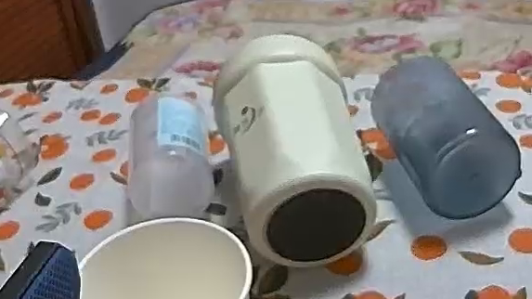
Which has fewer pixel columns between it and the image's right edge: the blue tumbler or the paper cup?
The blue tumbler
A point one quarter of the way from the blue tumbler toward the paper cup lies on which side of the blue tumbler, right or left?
Left
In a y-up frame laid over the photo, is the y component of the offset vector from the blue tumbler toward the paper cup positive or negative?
Negative
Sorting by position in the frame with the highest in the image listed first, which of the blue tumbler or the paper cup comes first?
The blue tumbler
